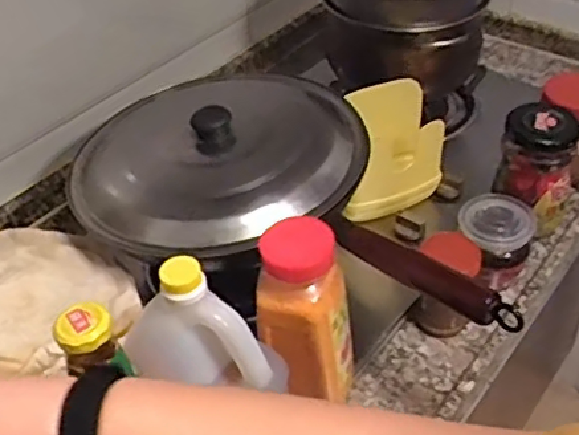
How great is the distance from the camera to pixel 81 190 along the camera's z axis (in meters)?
0.831

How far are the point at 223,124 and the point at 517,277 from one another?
1.317 feet

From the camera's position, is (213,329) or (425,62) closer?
(213,329)

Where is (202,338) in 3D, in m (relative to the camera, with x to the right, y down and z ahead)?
(-0.069, 0.096, 0.590)

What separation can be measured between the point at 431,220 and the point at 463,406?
0.264 metres

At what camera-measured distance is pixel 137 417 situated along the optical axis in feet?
1.161

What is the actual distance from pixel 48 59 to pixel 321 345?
2.452 ft

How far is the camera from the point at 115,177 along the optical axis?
2.675ft

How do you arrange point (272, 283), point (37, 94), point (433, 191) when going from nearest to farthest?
1. point (272, 283)
2. point (433, 191)
3. point (37, 94)

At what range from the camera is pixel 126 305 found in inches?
29.30

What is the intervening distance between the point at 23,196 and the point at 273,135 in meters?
0.397

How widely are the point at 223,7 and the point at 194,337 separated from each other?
741 millimetres

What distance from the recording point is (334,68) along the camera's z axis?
44.47 inches

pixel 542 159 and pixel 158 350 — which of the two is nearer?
pixel 158 350

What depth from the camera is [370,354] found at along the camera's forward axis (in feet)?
2.698

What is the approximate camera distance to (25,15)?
1145 mm

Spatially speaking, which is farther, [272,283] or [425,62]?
[425,62]

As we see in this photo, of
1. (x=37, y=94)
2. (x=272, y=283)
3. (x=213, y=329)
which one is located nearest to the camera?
(x=213, y=329)

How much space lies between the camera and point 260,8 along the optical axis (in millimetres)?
1264

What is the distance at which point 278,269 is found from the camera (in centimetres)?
63.9

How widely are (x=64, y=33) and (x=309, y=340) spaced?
2.422ft

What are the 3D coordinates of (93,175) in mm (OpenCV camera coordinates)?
(-217, -46, 827)

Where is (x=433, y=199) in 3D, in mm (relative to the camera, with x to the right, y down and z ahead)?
(201, -25, 1020)
